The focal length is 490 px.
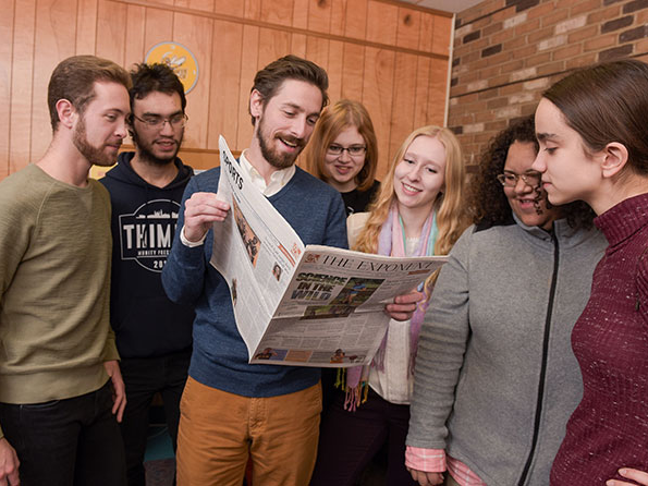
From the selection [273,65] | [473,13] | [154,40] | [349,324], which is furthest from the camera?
[473,13]

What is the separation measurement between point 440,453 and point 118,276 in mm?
1286

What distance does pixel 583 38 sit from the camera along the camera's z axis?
3096 mm

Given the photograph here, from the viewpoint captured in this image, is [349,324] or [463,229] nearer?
[349,324]

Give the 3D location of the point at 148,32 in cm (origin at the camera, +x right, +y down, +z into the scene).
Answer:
(-115, -139, 316)

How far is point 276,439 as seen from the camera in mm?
1436

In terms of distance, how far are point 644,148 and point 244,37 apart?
121 inches

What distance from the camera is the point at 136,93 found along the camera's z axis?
6.50 ft

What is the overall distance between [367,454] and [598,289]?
1.02 meters

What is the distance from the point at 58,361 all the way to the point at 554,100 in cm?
142

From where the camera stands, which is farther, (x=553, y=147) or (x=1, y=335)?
(x=1, y=335)

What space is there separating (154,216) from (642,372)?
164 centimetres

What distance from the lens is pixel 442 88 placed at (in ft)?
13.7

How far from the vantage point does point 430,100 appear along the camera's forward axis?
4148mm

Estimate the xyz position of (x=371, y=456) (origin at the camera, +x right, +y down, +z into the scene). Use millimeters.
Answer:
(162, 723, 1654)

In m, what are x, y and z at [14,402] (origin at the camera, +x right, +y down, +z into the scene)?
(-0.85, 0.44, 1.32)

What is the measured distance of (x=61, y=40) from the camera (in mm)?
2981

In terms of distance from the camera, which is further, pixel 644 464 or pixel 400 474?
pixel 400 474

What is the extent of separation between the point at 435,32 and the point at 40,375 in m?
3.89

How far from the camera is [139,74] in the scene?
6.53 ft

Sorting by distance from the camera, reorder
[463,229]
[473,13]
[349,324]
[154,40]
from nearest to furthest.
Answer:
1. [349,324]
2. [463,229]
3. [154,40]
4. [473,13]

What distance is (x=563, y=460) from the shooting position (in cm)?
98

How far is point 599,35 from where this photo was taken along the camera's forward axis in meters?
3.01
